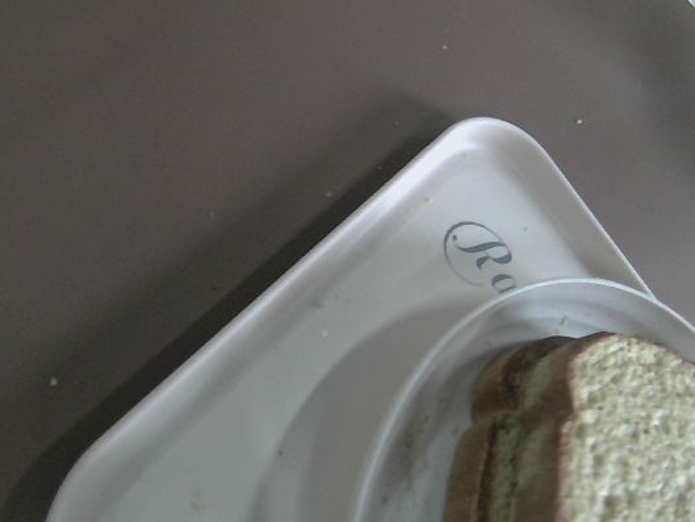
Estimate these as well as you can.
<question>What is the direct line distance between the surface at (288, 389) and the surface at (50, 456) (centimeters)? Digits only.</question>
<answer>6.5</answer>
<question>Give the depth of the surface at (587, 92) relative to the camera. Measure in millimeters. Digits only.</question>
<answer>286</answer>
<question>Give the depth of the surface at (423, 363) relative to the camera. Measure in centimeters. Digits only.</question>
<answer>20.5</answer>
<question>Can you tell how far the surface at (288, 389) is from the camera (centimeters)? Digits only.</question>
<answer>18.5</answer>
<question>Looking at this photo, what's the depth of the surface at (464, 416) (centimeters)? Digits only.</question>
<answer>20.6</answer>
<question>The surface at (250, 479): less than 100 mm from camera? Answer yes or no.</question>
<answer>no</answer>
